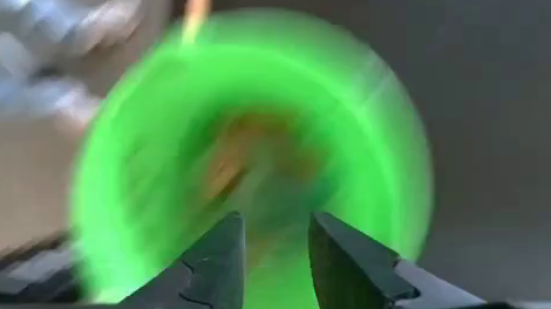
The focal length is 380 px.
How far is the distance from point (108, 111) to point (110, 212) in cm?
5.7

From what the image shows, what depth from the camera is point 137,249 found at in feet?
0.709

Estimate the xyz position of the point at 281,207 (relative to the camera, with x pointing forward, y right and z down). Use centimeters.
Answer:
(25.4, 0.4, 3.5)

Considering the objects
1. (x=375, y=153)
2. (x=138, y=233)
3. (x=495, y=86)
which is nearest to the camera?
(x=375, y=153)

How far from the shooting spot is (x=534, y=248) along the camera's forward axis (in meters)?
0.288

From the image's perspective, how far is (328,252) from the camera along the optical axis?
0.086 metres

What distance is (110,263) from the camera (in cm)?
19.4

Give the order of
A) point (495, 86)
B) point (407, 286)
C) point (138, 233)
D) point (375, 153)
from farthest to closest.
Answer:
1. point (495, 86)
2. point (138, 233)
3. point (375, 153)
4. point (407, 286)

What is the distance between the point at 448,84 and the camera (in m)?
0.294

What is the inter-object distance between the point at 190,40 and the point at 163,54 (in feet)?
0.048

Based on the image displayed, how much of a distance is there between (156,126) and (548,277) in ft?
0.967

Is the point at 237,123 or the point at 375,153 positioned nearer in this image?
the point at 375,153

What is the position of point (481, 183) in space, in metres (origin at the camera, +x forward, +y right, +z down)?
(0.292, 0.151, 0.021)

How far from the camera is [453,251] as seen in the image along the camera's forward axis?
0.968ft

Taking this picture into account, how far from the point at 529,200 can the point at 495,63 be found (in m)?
0.103

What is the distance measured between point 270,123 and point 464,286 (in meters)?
0.192

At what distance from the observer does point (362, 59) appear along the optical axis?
11.91 inches

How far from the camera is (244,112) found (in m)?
0.270

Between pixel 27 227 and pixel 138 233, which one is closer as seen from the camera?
pixel 138 233

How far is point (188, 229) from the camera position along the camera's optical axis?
0.264 metres

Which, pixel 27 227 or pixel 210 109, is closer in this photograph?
pixel 210 109

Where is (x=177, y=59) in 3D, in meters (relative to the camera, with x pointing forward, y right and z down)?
(0.183, -0.048, -0.047)
